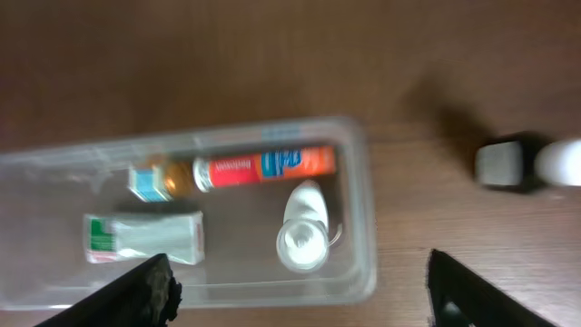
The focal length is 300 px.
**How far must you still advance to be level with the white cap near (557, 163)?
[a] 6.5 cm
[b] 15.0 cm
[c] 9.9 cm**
[c]

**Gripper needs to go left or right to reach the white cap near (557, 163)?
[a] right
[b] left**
[a]

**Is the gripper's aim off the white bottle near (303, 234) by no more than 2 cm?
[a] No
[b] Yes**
[a]

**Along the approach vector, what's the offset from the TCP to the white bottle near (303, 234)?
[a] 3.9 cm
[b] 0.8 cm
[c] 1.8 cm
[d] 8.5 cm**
[d]

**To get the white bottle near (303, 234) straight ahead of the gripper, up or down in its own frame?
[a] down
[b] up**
[a]

